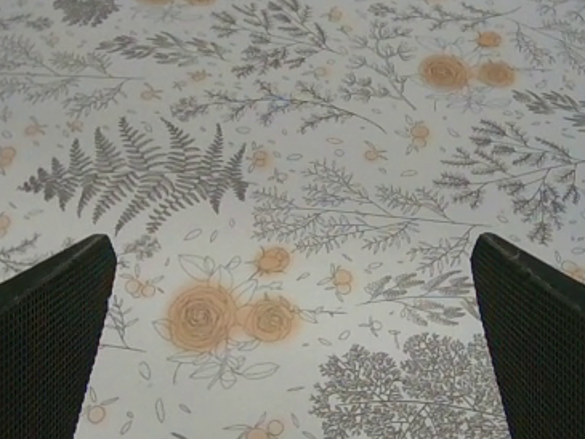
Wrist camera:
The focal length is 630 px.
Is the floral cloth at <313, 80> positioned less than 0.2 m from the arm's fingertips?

No.

